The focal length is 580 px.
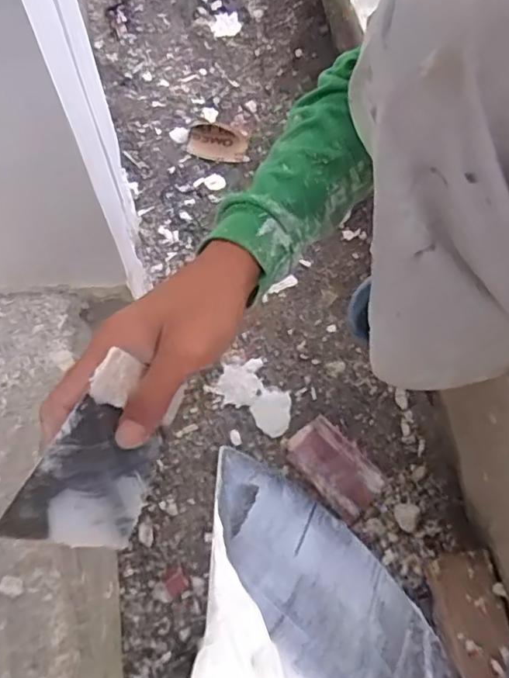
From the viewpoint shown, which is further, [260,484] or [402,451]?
[402,451]

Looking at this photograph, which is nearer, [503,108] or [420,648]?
[420,648]

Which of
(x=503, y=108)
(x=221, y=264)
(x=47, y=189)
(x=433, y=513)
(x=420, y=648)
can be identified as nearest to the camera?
(x=420, y=648)

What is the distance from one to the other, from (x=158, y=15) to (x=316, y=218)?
36.17 inches

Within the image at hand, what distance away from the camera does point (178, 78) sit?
3.426ft

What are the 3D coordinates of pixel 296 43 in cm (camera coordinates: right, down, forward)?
(8.0, -55.8, 103.2)

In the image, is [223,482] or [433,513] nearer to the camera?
[223,482]

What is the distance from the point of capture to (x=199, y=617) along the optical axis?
2.392ft

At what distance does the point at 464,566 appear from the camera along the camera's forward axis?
2.332 feet

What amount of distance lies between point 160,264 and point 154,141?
25.5 centimetres

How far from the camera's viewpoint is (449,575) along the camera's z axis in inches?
27.88

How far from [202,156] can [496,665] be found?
2.682ft

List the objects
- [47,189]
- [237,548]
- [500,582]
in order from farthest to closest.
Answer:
[500,582] > [47,189] > [237,548]

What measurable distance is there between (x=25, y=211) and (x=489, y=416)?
0.536 m

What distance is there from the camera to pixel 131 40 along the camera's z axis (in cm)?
105.5

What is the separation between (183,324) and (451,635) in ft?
1.837

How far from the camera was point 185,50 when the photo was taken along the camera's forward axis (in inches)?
41.92

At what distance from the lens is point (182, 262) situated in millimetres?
916

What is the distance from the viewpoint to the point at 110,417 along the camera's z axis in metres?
0.310

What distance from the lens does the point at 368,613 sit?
19.1 centimetres

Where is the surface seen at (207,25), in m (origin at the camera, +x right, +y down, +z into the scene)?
(-0.093, -0.622, 1.071)

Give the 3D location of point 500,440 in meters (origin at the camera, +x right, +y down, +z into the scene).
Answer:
(0.262, 0.105, 0.652)

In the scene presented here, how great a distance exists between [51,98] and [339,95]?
0.254m
